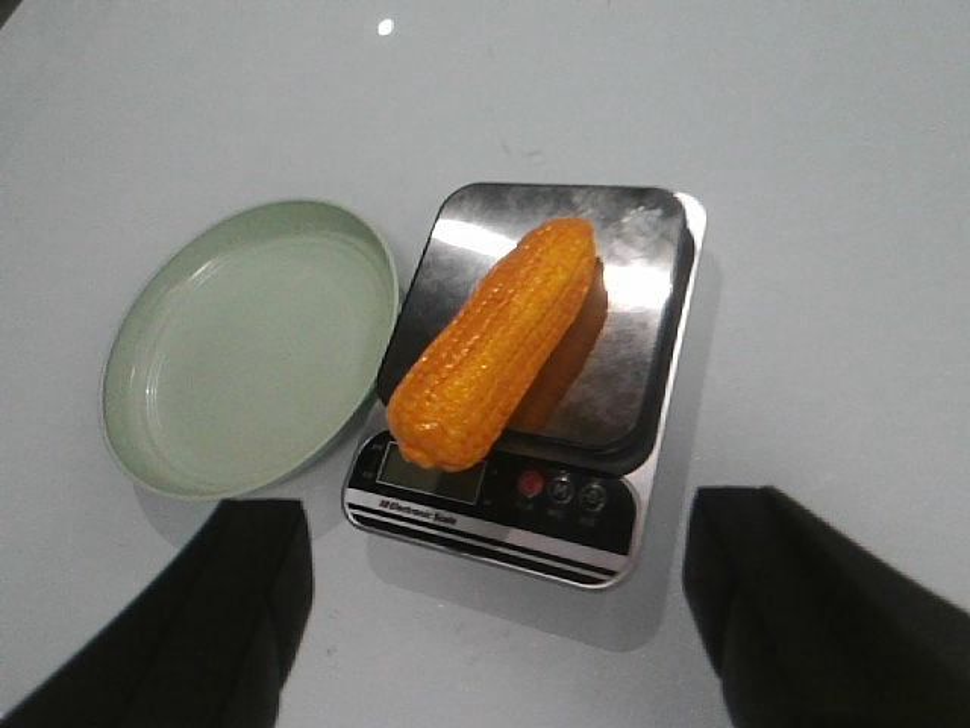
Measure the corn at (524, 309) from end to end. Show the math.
Physical size ≈ 13.4 cm
Endpoints: (411, 460), (589, 223)
Apparent size = √((589 - 411)² + (460 - 223)²) = 296 px
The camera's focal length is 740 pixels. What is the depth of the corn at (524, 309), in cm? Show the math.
Distance from the camera = focal length · physical size / apparent size = 740 · 13.4 / 296 = 33.5 cm
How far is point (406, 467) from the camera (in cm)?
36.1
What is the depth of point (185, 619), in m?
0.083
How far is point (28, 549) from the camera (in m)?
0.452
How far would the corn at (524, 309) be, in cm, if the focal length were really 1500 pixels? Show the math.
Distance from the camera = focal length · physical size / apparent size = 1500 · 13.4 / 296 = 67.9 cm
